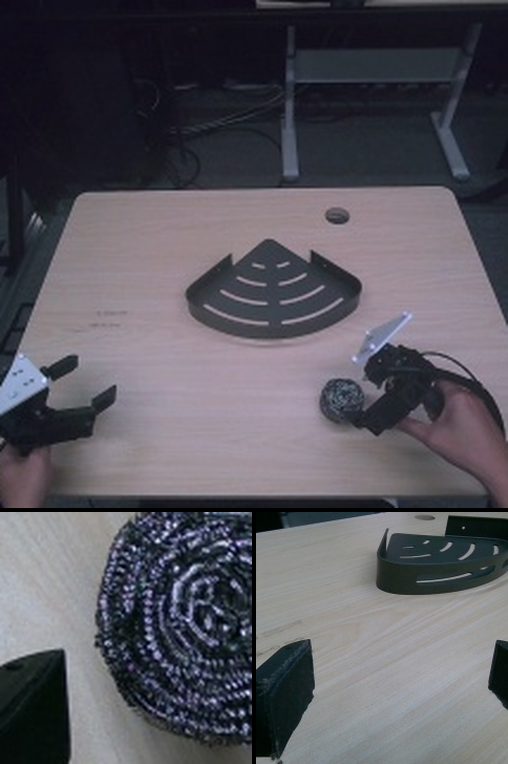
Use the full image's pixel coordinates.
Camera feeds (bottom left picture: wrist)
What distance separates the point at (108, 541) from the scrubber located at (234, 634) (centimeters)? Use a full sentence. Between the point at (108, 541) and the scrubber located at (234, 634), the distance is 6.3 centimetres.
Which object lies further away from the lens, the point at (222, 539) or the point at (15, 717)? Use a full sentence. Between the point at (222, 539) and the point at (15, 717), the object deeper in the scene is the point at (222, 539).
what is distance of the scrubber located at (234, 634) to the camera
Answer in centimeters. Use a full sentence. The camera sees the scrubber located at (234, 634) at a depth of 9.7 centimetres.
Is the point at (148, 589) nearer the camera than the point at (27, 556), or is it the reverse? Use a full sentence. From the camera's viewpoint, the closer of the point at (148, 589) and the point at (27, 556) is the point at (148, 589).
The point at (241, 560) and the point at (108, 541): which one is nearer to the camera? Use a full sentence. In this photo, of the point at (241, 560) and the point at (108, 541), the one closer to the camera is the point at (241, 560).
